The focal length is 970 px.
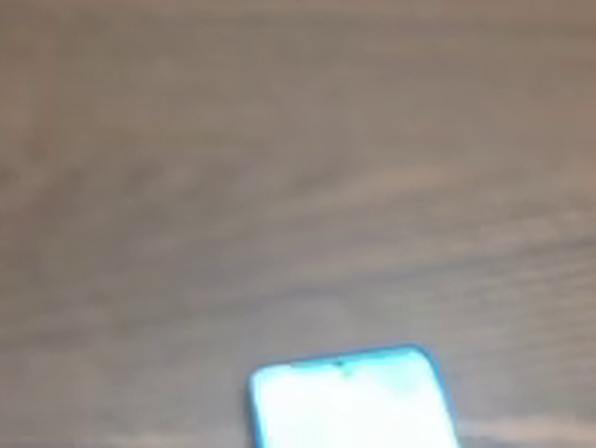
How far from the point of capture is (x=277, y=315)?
40.5cm

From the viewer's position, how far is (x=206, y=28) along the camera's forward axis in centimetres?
47.7

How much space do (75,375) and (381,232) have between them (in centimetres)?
14.1

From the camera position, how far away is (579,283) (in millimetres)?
430

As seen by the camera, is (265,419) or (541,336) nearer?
(265,419)

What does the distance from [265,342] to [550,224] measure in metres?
0.146

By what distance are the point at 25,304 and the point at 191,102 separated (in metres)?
0.120

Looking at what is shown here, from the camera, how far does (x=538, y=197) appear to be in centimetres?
45.1

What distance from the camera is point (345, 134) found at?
17.92 inches

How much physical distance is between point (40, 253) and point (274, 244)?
0.096 metres

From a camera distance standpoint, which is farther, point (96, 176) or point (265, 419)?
point (96, 176)

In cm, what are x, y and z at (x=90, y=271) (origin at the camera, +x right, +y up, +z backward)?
(-8.4, -1.9, -40.6)

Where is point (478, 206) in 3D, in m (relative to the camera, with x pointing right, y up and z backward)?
(0.085, 0.009, -0.444)

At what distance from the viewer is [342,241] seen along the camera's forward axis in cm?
42.7

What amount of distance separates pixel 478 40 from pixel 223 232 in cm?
17.7

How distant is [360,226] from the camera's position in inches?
16.97

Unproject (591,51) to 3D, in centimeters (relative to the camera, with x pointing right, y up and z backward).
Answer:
(15.8, 9.2, -50.1)

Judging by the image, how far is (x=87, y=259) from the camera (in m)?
0.408

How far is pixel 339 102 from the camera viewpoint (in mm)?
464

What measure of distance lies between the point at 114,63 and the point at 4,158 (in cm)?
6.9
